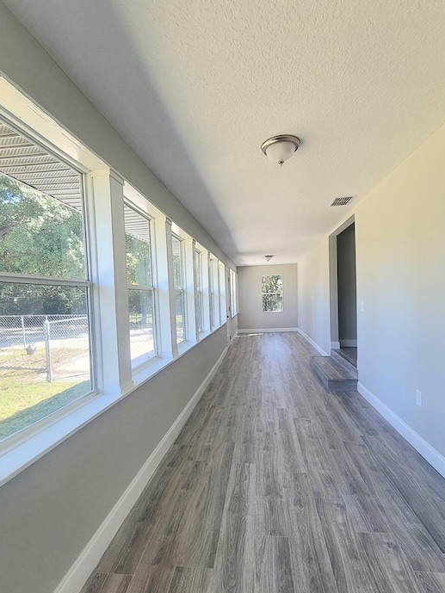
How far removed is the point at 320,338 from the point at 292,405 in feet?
11.3

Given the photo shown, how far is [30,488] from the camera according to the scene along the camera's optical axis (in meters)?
1.07

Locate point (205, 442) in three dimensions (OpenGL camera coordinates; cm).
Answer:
(-16, -137, -258)

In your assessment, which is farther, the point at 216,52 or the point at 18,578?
the point at 216,52

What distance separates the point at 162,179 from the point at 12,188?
157 centimetres

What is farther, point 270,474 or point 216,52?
point 270,474

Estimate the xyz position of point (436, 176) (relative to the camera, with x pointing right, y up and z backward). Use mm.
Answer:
(1552, 861, -2028)

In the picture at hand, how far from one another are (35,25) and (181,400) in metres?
2.90

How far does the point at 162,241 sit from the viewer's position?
109 inches

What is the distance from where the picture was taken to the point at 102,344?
178 cm

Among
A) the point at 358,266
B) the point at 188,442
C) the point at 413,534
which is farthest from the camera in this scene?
the point at 358,266

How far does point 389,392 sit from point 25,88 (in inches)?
139

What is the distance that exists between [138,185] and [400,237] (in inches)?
91.6

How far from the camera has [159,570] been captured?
1354mm

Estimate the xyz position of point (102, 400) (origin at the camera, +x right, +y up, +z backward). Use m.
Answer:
(-0.71, -0.62, -1.66)

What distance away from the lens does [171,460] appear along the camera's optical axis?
230 cm

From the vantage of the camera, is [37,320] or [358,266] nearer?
[37,320]

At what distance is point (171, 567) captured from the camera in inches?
53.6

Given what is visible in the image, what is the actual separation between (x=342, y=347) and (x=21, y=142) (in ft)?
20.1

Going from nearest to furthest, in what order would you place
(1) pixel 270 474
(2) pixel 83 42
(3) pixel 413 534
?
(2) pixel 83 42 < (3) pixel 413 534 < (1) pixel 270 474

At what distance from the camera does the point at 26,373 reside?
126 centimetres

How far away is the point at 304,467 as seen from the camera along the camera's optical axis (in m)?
2.14

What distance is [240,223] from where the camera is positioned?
14.2 feet
